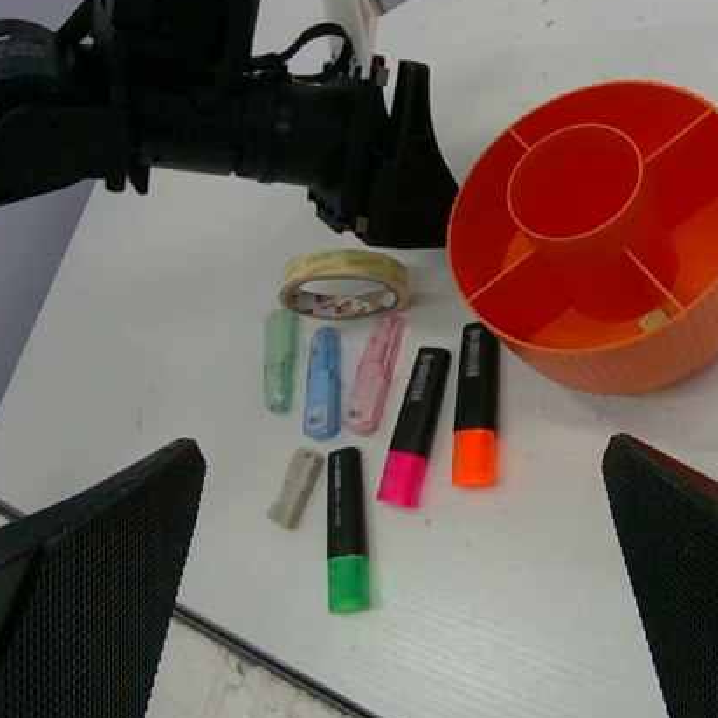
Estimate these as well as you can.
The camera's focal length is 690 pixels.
State the distance between the gripper fingertips and the pink marker at 367,399. [centimeters] Round it.
Answer:
I'd put it at 32 centimetres.
State the distance between the gripper fingertips and the orange cap at 476,446. [centimeters] Round it.
Answer:
I'd put it at 27 centimetres.
State the distance between the gripper fingertips and the blue marker at 324,367. [centimeters] Round it.
Answer:
I'd put it at 36 centimetres.
